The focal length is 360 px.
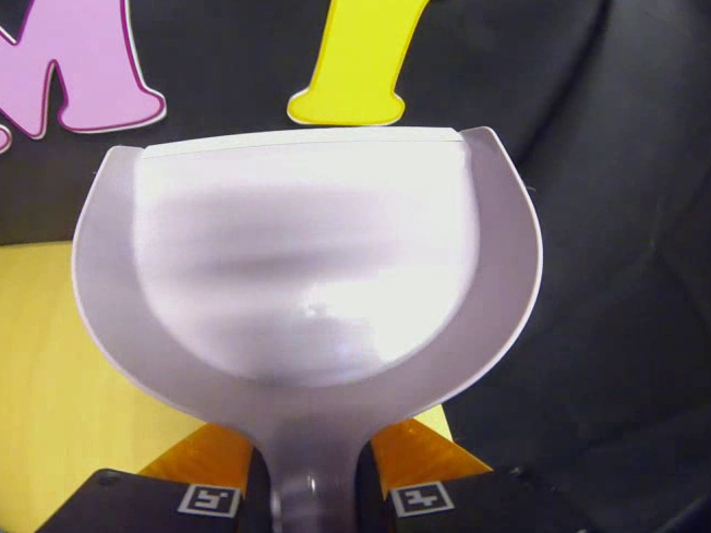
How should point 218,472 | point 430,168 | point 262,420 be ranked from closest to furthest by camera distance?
point 218,472
point 262,420
point 430,168

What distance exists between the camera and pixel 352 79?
7.36 inches

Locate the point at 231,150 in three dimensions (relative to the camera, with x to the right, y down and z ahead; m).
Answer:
(-0.058, -0.062, 0.149)

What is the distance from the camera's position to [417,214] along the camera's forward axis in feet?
0.517

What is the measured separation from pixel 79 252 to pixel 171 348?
0.062 m

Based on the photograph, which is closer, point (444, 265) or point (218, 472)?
point (218, 472)

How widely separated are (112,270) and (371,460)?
13.5cm

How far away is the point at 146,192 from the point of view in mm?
147

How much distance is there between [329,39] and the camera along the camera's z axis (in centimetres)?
15.7

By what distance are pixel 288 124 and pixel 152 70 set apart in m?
0.100

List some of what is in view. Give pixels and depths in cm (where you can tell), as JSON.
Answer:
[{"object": "worktop", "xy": [25, 370]}, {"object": "pale lilac dustpan", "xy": [309, 282], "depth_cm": 15.1}]

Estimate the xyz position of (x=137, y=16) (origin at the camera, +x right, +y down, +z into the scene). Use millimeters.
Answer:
(-106, -145, 107)

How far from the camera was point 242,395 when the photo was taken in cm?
12.8

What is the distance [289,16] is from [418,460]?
0.749 ft

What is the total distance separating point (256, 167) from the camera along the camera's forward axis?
151 mm

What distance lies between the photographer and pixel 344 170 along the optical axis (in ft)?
0.507

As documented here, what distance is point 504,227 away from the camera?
0.479 feet

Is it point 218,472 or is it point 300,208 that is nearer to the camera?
point 218,472
